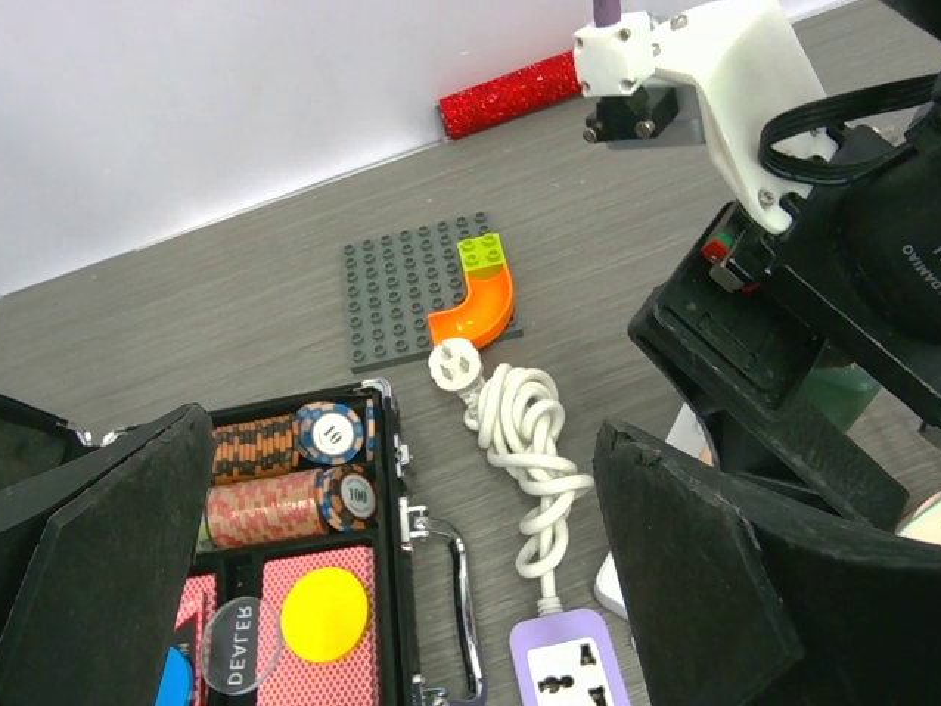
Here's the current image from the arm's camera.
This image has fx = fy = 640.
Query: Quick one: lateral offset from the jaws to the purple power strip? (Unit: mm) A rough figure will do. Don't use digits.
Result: Right: eighty-two millimetres
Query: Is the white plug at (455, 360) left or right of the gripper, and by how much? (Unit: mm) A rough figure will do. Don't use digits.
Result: Right: twenty-eight millimetres
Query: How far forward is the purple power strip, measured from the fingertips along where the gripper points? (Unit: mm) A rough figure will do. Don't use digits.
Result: Seventeen millimetres
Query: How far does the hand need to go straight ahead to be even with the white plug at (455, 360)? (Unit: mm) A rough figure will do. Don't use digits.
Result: One hundred seventy-six millimetres
